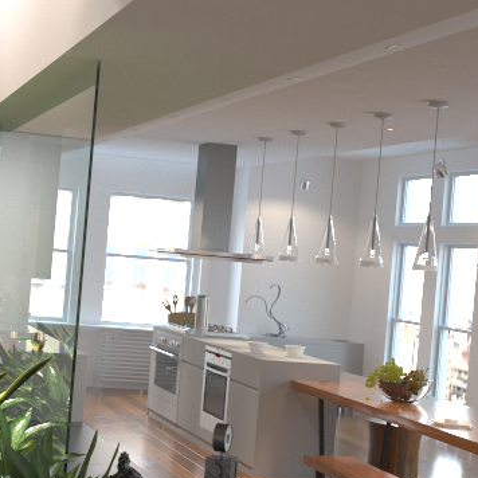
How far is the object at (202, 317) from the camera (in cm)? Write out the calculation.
Opposite edges: (202, 294), (200, 335)
True size ≈ 35.8 cm
Size in the image = sqrt((202 - 200)^2 + (335 - 294)^2) = 41 px
Focal length ≈ 1190 px
Depth = focal length * true size / size in the image = 1190 * 35.8 / 41 = 1039.1 cm
